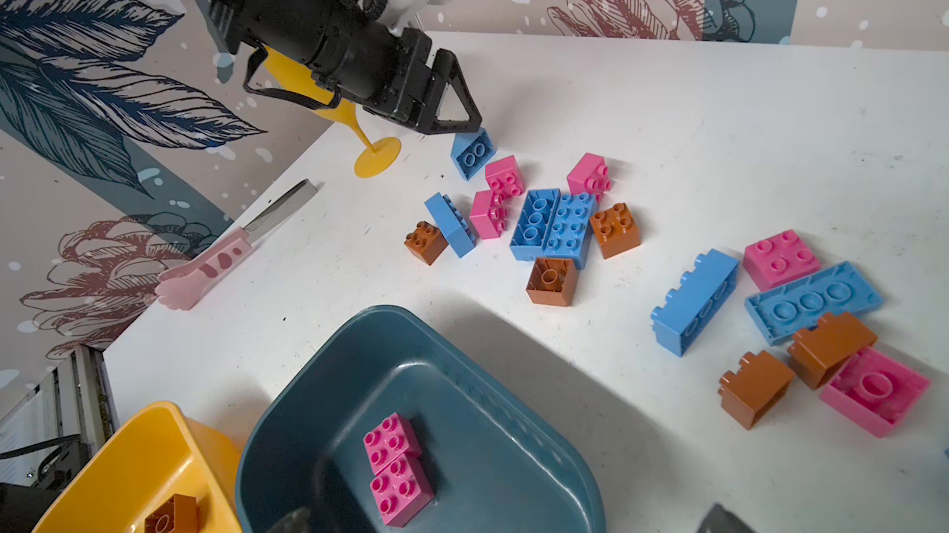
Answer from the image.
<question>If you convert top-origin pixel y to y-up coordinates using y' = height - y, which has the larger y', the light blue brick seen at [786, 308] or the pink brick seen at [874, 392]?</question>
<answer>The light blue brick</answer>
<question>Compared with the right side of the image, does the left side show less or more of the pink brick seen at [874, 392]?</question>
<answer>Less</answer>
